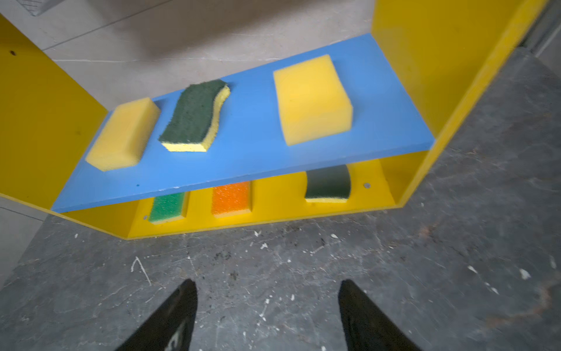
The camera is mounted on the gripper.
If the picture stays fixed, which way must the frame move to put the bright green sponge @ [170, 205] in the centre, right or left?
left
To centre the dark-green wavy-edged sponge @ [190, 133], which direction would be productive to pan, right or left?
left
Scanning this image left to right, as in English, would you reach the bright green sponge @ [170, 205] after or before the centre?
before
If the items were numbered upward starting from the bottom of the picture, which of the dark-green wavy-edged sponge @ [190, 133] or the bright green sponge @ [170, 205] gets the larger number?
the dark-green wavy-edged sponge
